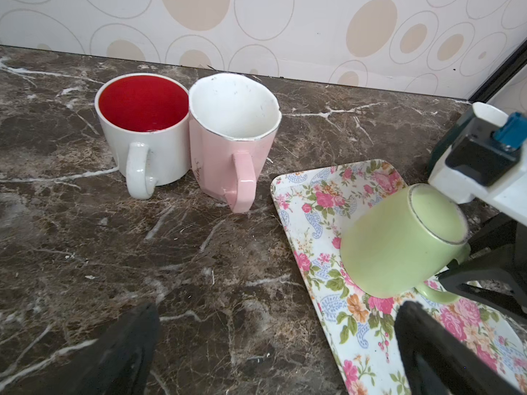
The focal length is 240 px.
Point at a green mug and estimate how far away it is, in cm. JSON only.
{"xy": [394, 242], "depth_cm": 21.6}
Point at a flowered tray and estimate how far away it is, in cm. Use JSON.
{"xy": [311, 202], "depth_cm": 31.4}
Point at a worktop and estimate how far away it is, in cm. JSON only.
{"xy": [45, 242], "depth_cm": 21.5}
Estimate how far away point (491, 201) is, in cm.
15.9
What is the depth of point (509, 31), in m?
0.559
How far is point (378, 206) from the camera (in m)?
0.240
